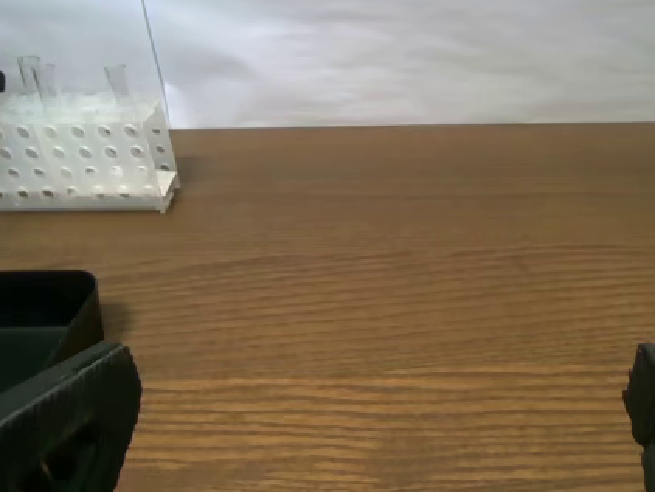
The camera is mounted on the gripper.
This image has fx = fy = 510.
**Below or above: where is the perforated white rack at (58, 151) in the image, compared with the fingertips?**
above

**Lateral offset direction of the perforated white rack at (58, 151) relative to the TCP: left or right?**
left

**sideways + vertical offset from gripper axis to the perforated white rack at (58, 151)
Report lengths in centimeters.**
left by 28.4 cm, down by 8.2 cm

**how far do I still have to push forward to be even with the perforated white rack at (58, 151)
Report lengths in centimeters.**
33.1 cm

